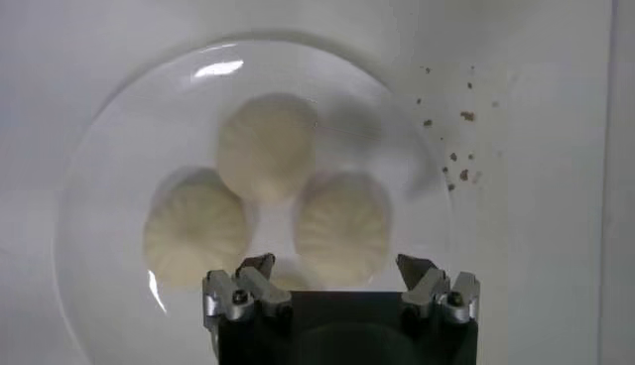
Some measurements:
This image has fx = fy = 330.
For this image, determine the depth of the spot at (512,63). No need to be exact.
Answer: About 0.31 metres.
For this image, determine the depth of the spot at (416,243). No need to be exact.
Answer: About 0.29 metres.
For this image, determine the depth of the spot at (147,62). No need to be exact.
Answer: About 0.27 metres.
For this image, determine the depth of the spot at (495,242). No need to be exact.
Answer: About 0.31 metres.
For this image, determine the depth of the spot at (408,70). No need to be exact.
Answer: About 0.30 metres.
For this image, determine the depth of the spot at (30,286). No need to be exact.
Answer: About 0.26 metres.
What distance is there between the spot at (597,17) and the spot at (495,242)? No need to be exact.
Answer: About 0.25 metres.
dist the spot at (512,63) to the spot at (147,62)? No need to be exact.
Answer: About 0.34 metres.
